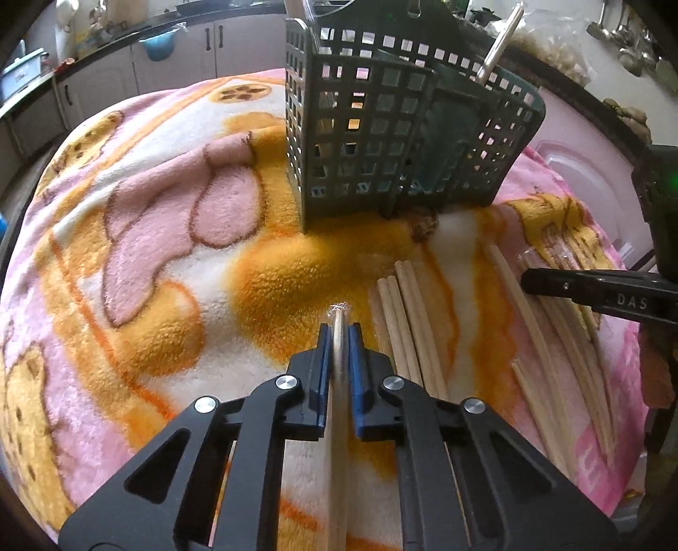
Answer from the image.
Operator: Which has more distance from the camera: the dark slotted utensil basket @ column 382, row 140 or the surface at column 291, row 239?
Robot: The surface at column 291, row 239 is further away.
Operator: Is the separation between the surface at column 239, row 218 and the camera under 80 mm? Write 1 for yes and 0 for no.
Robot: 0
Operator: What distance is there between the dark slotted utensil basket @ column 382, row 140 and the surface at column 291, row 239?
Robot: That's roughly 78 mm.
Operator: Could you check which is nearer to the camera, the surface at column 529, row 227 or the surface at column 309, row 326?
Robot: Should be the surface at column 309, row 326.
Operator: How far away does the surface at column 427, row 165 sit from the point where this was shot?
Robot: Roughly 167 mm.
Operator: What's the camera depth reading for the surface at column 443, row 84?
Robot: 140 mm, roughly.
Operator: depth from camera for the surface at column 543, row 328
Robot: Roughly 146 mm.
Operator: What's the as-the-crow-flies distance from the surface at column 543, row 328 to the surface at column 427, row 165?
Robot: approx 148 mm
